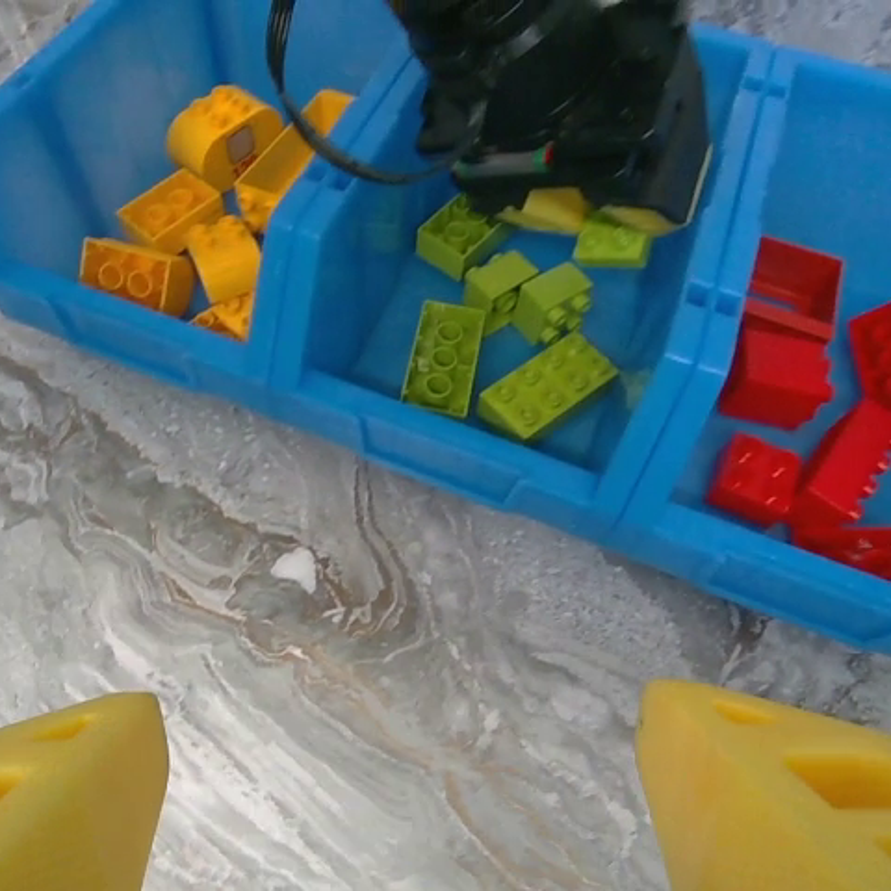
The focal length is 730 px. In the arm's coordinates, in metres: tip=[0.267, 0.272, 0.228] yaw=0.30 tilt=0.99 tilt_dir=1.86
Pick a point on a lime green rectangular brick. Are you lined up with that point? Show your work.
Lime green rectangular brick: pixel (606, 242)
Going straight down, the gripper lands at: (392, 832)
Error right in the image ≈ 0.100 m
Error up in the image ≈ 0.230 m
Image right, in the arm's axes = (cos(yaw), sin(yaw)) = (cos(0.30), sin(0.30)) = (0.955, 0.296)
Image up, in the arm's axes = (-sin(yaw), cos(yaw)) = (-0.296, 0.955)
Move = error right · image right + error up · image up = 0.100 · (0.955, 0.296) + 0.230 · (-0.296, 0.955) = (0.027, 0.249) m
Target = tip + move = (0.267, 0.272) + (0.027, 0.249) = (0.294, 0.521) m
Distance to move = √(0.027² + 0.249²) = 0.250 m
Lined up (within 0.02 m)? 0.250 ≥ 0.02, so no
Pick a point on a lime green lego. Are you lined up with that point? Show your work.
Lime green lego: pixel (535, 398)
Going straight down, the gripper lands at: (392, 832)
Error right in the image ≈ 0.070 m
Error up in the image ≈ 0.180 m
Image right, in the arm's axes = (cos(yaw), sin(yaw)) = (cos(0.30), sin(0.30)) = (0.955, 0.296)
Image up, in the arm's axes = (-sin(yaw), cos(yaw)) = (-0.296, 0.955)
Move = error right · image right + error up · image up = 0.070 · (0.955, 0.296) + 0.180 · (-0.296, 0.955) = (0.014, 0.193) m
Target = tip + move = (0.267, 0.272) + (0.014, 0.193) = (0.281, 0.465) m
Distance to move = √(0.014² + 0.193²) = 0.194 m
Lined up (within 0.02 m)? 0.194 ≥ 0.02, so no
